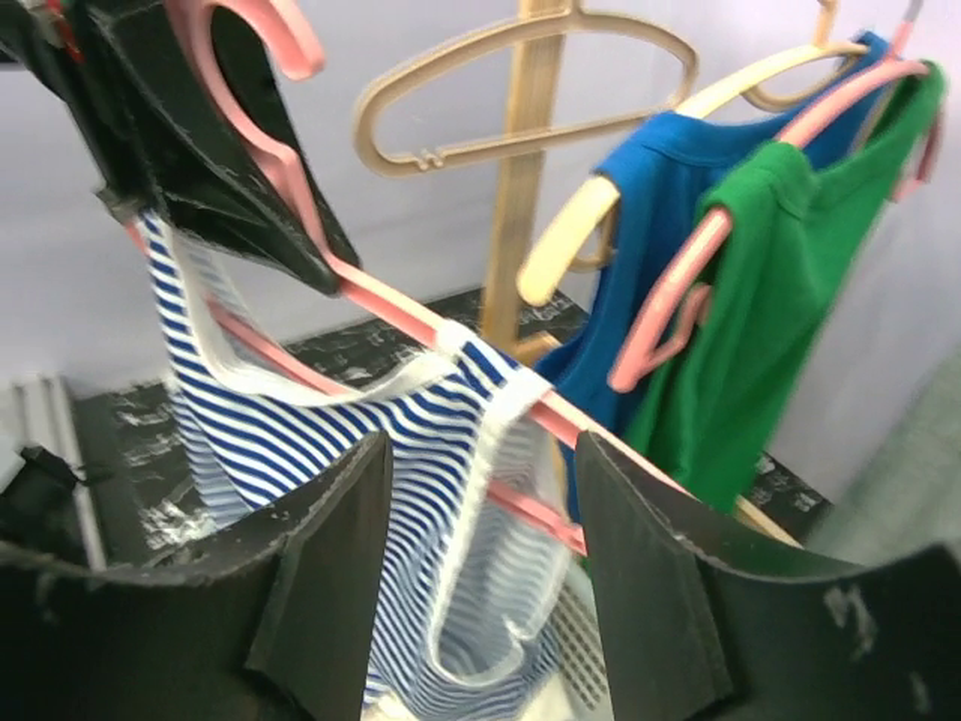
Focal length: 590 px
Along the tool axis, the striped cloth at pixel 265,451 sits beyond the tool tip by 8.8 centimeters.
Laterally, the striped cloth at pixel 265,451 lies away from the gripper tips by 11.7 centimeters to the left.
